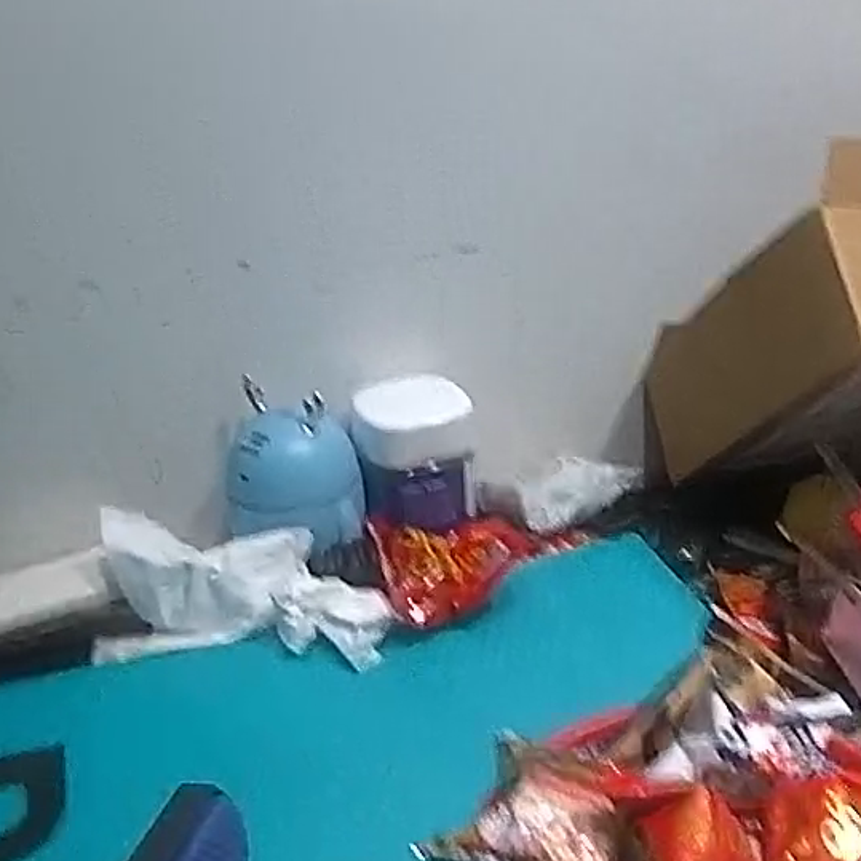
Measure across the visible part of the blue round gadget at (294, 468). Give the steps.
Physical size: about 8.0 cm
Endpoints: (229, 455), (361, 482)
Size in the image = sqrt((361 - 229)^2 + (482 - 455)^2) = 135 px
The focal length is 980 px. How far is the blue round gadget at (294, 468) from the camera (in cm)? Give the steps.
Distance from the camera = focal length * physical size / size in the image = 980 * 8.0 / 135 = 58.1 cm
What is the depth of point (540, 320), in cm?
63.8
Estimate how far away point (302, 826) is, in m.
0.431
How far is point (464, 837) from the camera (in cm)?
31.5
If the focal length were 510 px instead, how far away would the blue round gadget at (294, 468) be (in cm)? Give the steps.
Distance from the camera = focal length * physical size / size in the image = 510 * 8.0 / 135 = 30.2 cm
